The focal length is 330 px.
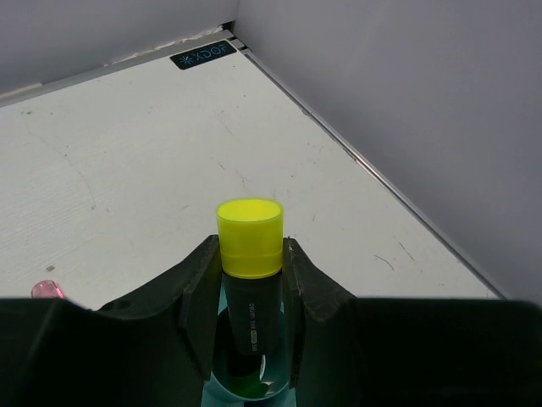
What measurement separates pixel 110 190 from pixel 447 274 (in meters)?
0.423

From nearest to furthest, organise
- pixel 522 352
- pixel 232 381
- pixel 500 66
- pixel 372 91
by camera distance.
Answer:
pixel 522 352 → pixel 232 381 → pixel 500 66 → pixel 372 91

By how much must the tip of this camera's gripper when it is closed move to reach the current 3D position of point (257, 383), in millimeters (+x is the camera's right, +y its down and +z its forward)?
(1, 90, 50)

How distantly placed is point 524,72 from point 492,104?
42 mm

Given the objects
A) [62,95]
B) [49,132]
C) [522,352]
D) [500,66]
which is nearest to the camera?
[522,352]

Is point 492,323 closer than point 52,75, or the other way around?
point 492,323

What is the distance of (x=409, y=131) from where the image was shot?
1.510 ft

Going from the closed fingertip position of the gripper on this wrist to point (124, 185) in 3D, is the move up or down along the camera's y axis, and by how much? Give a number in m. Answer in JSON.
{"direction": "up", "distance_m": 0.041}

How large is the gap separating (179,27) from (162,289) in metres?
0.553

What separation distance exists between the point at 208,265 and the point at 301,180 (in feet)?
1.139

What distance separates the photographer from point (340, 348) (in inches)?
1.56

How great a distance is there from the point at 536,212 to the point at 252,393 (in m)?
0.401

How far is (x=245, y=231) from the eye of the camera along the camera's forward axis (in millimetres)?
127

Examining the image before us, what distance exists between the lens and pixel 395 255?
0.417 meters

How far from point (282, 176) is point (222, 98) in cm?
15.3

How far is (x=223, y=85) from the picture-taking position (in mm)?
501

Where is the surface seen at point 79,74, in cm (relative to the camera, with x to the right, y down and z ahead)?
(-25.8, -18.4, 45.7)

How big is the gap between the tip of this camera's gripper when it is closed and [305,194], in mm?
291

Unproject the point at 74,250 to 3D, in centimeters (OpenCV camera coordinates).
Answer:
(-19.1, 4.4, 33.0)

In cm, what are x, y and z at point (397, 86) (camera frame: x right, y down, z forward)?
(17.9, -16.1, 44.4)

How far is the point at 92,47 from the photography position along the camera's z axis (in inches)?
17.88

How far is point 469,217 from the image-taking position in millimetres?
453

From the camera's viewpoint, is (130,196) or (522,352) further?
(130,196)

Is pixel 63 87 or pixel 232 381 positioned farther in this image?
pixel 63 87

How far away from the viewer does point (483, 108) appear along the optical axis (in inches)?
15.01

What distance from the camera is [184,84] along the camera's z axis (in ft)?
1.582

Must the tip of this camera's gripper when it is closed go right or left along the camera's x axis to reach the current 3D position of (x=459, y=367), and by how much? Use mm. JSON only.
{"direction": "right", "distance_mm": 23}
